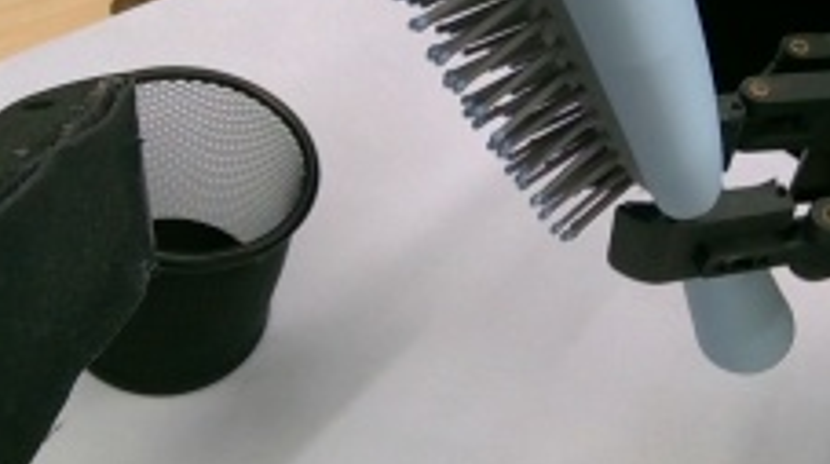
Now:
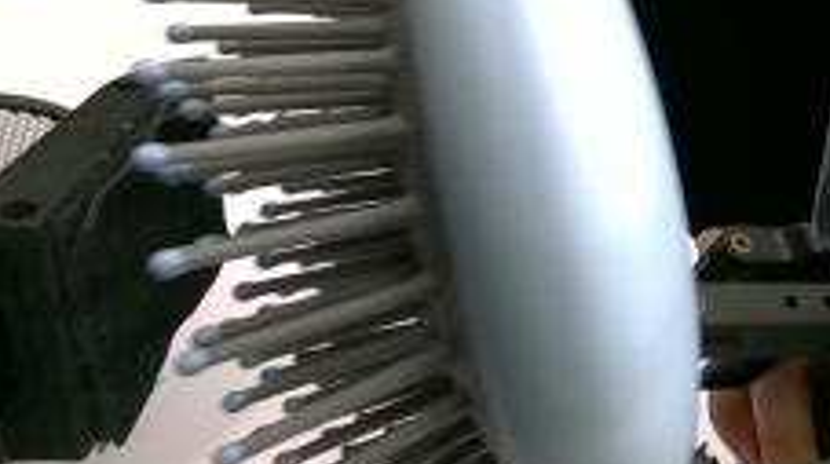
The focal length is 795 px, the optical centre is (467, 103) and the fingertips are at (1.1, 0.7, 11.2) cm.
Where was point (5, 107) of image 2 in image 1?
[181, 77]
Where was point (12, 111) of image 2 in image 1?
[187, 80]
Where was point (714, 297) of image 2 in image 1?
[776, 82]
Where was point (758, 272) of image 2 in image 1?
[815, 64]
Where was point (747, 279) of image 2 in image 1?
[805, 69]
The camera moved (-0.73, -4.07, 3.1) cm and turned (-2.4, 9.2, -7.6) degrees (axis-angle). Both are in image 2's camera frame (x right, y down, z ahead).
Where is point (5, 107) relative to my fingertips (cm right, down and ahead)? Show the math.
Match in image 1: (181, 77)
Lens distortion: small
Corrected for the turn = (181, 77) rotated by (2.4, -9.2, 7.6) degrees = (35, -9)
Disparity in y = -9 - 107 = -116 px
Pixels from centre = -9 - 103 = -112 px
Depth = (focal length · move down - pixels from centre · move ahead) / disparity = (795 · (-4.07) - (-112) · 3.1) / (-116) = (-3235.65 - (-347.2)) / (-116) = -2888.45 / (-116) = 24.9 cm
Right of the camera = (x - centre x) · depth / focal length = (5 - 467) · 24.9 / 795 = -14.5 cm
Down from the camera = (y - centre y) · depth / focal length = (107 - 103) · 24.9 / 795 = 0.1 cm
From the fingertips = (right, down, depth) - fingertips = (-14.5, 0.1, 24.9) - (1.1, 0.7, 11.2) = (-15.6, -0.6, 13.7) cm
Would closing now pinch that exact spot? no
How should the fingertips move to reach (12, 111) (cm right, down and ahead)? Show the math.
Match in image 1: (187, 80)
Lens distortion: small
Corrected for the turn = (187, 80) rotated by (2.4, -9.2, 7.6) degrees = (41, -5)
Disparity in y = -5 - 111 = -116 px
Pixels from centre = -5 - 103 = -108 px
Depth = (focal length · move down - pixels from centre · move ahead) / disparity = (795 · (-4.07) - (-108) · 3.1) / (-116) = (-3235.65 - (-334.8)) / (-116) = -2900.85 / (-116) = 25.0 cm
Right of the camera = (x - centre x) · depth / focal length = (12 - 467) · 25.0 / 795 = -14.3 cm
Down from the camera = (y - centre y) · depth / focal length = (111 - 103) · 25.0 / 795 = 0.3 cm
From the fingertips = (right, down, depth) - fingertips = (-14.3, 0.3, 25.0) - (1.1, 0.7, 11.2) = (-15.4, -0.4, 13.8) cm
Would closing now pinch that exact spot? no
